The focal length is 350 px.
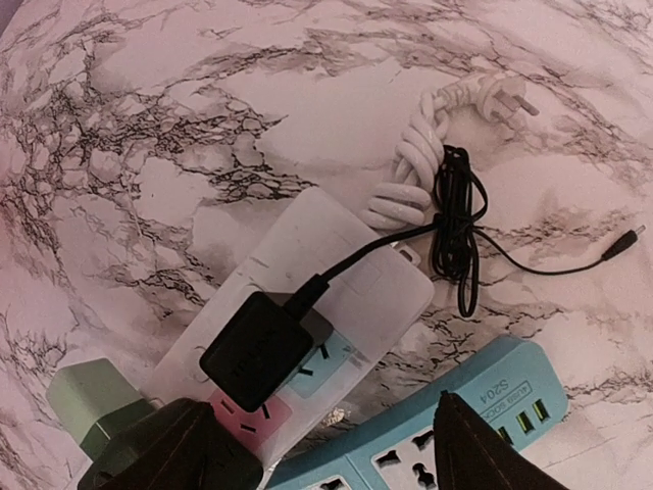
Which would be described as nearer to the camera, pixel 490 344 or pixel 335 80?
pixel 490 344

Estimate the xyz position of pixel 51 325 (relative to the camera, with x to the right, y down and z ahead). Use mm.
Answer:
(-207, 64, 214)

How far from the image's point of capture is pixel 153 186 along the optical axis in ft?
0.697

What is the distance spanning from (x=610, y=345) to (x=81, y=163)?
1.271ft

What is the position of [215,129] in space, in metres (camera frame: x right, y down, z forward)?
(-0.065, -0.072, 0.211)

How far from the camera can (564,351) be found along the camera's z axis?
0.520 ft

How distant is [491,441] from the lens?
2.64 inches

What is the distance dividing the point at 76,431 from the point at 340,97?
0.228 meters

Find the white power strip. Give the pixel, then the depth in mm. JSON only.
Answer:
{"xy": [308, 234], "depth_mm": 159}

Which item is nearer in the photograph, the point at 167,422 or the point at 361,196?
the point at 167,422

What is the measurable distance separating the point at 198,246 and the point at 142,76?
0.151m

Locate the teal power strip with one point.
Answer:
[480,403]

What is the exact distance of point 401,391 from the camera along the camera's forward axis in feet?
0.562

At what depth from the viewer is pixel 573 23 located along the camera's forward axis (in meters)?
0.182

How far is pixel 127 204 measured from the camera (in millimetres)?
214

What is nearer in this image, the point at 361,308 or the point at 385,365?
the point at 361,308

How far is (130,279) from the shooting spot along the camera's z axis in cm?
20.6

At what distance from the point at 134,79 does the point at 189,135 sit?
0.284 ft

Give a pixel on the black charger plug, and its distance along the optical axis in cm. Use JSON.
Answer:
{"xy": [255, 352], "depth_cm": 10.8}

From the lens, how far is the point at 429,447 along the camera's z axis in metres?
0.137
